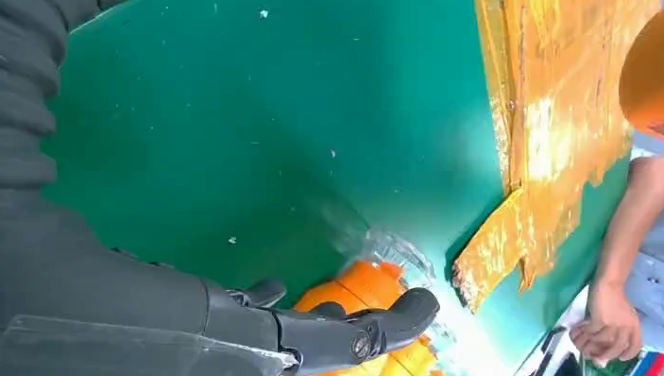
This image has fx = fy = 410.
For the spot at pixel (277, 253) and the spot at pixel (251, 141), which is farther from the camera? The spot at pixel (277, 253) is the more distant one.
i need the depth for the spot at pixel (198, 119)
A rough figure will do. 21 centimetres or so.
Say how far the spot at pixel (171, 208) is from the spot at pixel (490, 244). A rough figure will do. Best guess: 36 centimetres.
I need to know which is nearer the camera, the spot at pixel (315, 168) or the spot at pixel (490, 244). Pretty sure it's the spot at pixel (315, 168).
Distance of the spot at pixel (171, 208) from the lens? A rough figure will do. Maybe 22 centimetres.
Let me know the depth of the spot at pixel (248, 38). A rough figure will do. I'd estimate 21 centimetres.
